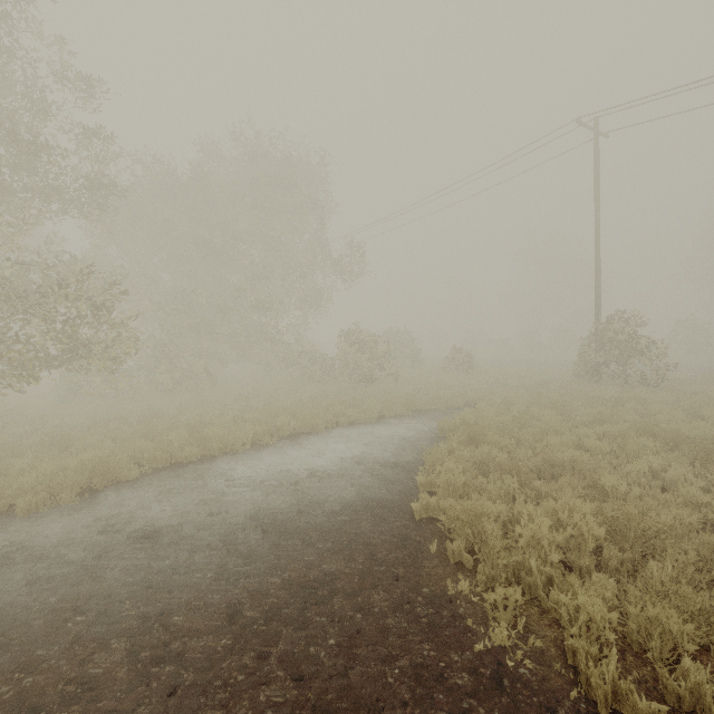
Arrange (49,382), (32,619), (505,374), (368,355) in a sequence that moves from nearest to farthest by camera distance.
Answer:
(32,619), (368,355), (505,374), (49,382)

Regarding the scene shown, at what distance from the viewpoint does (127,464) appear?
8.27 meters

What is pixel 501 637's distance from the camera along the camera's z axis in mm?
3502

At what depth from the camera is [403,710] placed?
293 cm

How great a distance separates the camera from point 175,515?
6383 millimetres

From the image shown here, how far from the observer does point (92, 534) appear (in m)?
5.84

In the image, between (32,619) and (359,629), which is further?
(32,619)

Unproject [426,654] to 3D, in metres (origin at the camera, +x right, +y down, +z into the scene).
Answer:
(0.67, 2.85, 3.43)

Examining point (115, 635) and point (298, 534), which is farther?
point (298, 534)

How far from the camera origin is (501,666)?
3.27 meters

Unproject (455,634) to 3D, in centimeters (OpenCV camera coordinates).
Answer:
(101, 283, 364)

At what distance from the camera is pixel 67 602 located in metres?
4.29

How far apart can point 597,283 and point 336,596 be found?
18021mm

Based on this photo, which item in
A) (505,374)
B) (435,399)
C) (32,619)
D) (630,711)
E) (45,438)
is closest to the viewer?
(630,711)

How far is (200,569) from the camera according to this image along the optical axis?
4832mm

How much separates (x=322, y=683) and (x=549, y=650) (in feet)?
7.07

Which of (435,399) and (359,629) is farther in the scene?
(435,399)

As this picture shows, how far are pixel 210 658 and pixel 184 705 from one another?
438mm

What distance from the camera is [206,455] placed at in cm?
948

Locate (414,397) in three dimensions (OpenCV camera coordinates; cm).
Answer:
(223, 158, 1385)

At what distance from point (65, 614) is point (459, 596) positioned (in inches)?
179
